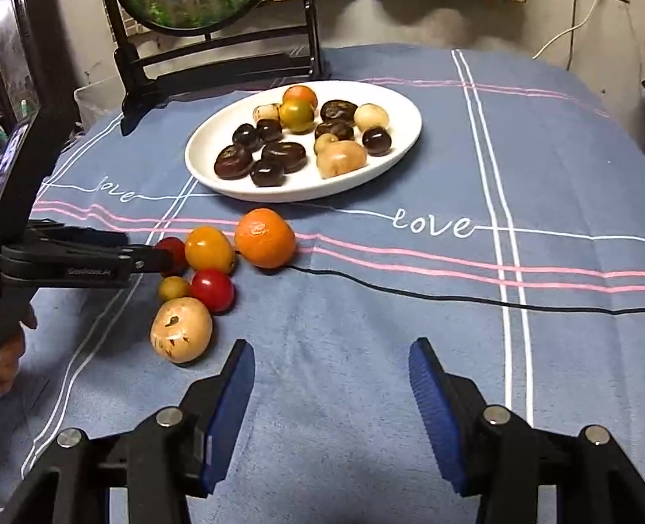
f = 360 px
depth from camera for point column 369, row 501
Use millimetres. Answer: 148
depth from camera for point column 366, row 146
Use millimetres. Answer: 337
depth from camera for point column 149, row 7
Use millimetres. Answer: 420
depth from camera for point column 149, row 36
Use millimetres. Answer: 1087
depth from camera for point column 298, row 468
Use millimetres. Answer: 166
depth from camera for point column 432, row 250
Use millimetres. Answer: 256
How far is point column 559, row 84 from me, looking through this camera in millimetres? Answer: 420
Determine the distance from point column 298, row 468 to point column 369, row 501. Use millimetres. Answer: 41
